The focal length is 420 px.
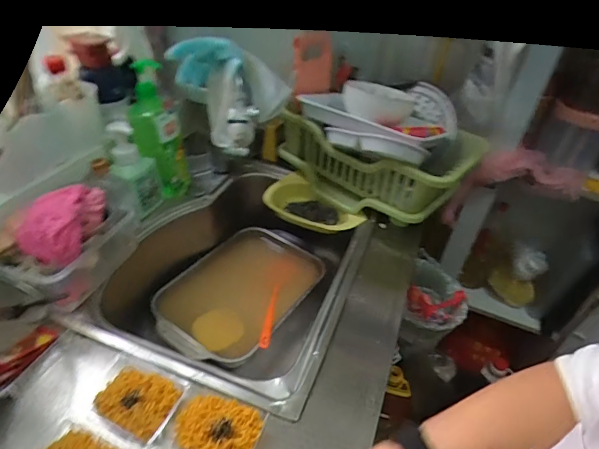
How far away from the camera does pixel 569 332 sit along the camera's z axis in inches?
43.95

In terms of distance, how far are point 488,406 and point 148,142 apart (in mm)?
757

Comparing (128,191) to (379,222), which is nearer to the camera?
(128,191)

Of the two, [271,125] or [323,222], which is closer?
[323,222]

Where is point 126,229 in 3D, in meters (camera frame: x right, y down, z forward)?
(-0.303, 0.008, 0.728)

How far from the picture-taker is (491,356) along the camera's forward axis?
1352mm

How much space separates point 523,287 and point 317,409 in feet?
2.800

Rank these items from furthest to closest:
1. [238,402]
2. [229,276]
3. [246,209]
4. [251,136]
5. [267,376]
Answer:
[246,209] → [229,276] → [267,376] → [251,136] → [238,402]

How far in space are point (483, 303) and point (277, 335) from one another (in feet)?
2.271

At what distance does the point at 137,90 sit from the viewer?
0.848 meters

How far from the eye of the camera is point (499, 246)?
114.0 centimetres

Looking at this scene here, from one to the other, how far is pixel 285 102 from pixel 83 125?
16.55 inches

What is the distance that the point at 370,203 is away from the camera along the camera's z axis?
2.909ft

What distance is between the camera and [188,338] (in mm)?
772

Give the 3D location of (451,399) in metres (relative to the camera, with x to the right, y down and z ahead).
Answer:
(0.501, 0.577, 1.376)

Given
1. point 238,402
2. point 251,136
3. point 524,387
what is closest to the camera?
point 524,387

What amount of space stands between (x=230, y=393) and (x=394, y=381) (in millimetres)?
669

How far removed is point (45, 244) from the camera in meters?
0.588

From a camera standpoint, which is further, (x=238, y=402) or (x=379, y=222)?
(x=379, y=222)

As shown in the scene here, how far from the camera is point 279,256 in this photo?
96.3 cm

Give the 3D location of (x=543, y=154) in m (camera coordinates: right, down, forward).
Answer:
(0.550, -0.158, 0.937)

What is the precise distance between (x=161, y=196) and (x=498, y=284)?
0.958 metres

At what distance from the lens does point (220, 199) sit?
1.042 meters
